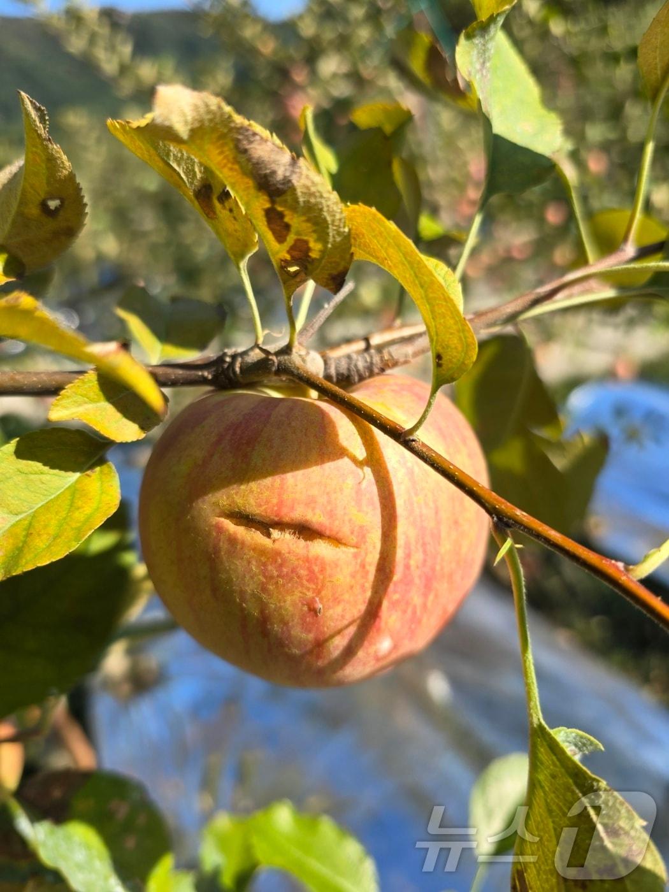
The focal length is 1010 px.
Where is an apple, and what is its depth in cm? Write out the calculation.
Location: (310, 530)
Edges: (139, 522), (484, 538)
Size in pixels = sqrt((484 - 139)^2 + (538 - 522)^2) = 345 px
Real size ≈ 8.7 cm
Distance = focal length * real size / size in pixels = 1010 * 8.7 / 345 = 25.5 cm
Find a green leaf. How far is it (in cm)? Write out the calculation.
Location: (260, 185)
Edges: (163, 86), (347, 272)
Size in pixels = sqrt((347 - 163)^2 + (272 - 86)^2) = 262 px
Real size ≈ 5.4 cm
Distance = focal length * real size / size in pixels = 1010 * 5.4 / 262 = 20.8 cm
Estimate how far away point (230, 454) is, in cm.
25.2
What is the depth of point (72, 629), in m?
0.327
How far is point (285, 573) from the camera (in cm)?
24.7
